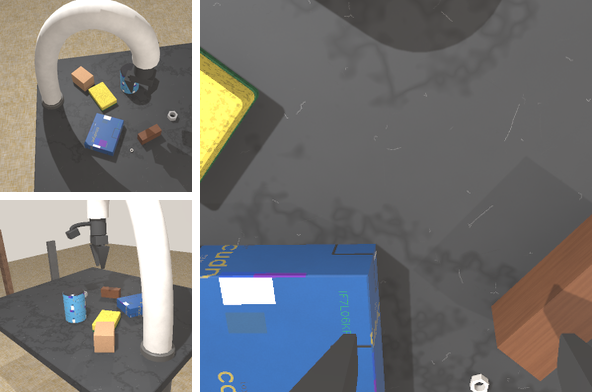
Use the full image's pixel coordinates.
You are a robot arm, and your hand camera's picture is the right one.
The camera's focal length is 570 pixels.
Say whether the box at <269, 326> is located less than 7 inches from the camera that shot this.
no

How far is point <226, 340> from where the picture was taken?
approximately 11.7 inches

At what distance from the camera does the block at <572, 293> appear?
approximately 10.6 inches

